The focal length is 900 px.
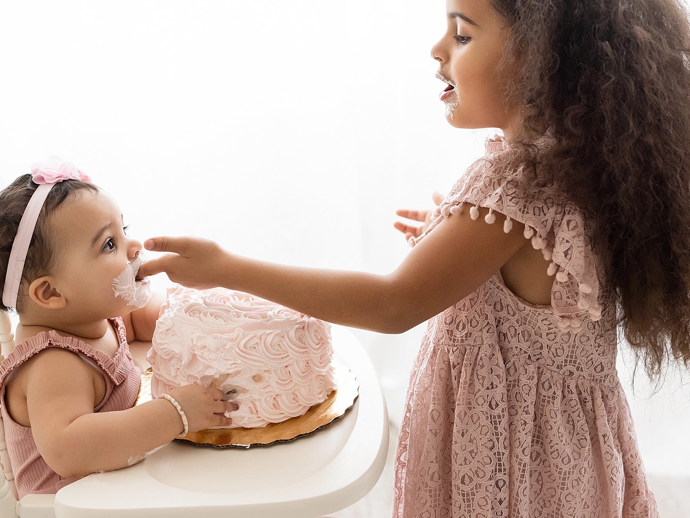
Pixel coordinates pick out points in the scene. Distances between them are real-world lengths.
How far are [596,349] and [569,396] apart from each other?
6cm

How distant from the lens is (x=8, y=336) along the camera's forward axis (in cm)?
114

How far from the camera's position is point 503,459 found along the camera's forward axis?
111 centimetres

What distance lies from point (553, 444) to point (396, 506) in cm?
25

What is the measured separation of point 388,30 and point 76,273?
1.03m

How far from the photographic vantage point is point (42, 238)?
3.30ft

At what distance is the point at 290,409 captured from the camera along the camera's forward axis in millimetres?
1015

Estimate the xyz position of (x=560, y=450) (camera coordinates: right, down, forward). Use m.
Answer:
(0.26, 0.23, 1.11)

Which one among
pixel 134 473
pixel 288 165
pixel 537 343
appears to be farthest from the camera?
pixel 288 165

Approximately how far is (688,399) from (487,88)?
1.38 metres

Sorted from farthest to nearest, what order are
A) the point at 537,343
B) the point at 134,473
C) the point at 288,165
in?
the point at 288,165 > the point at 537,343 > the point at 134,473

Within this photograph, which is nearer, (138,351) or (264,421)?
(264,421)

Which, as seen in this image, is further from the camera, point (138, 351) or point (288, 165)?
point (288, 165)

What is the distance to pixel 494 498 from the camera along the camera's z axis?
1.11m

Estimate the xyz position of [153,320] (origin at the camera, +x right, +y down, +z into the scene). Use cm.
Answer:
(-27, 9, 125)

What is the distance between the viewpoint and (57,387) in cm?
96

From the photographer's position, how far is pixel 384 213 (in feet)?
6.64

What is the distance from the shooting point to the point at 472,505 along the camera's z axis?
3.66ft

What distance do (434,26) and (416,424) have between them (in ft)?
3.18

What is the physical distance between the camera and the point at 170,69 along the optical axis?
179cm

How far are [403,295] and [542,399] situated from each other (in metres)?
0.25

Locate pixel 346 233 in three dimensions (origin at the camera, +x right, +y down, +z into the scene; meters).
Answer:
(0.00, -0.06, 2.02)
